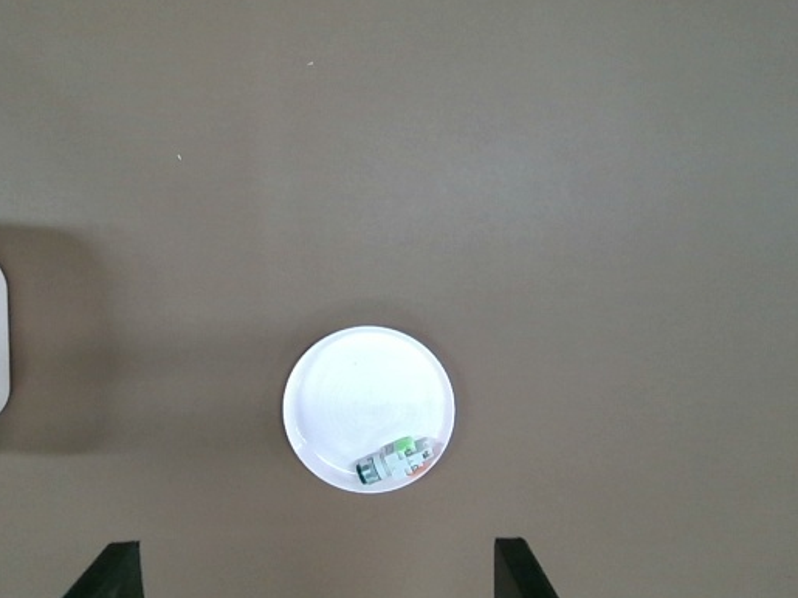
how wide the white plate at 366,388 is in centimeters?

around 18.4 centimeters

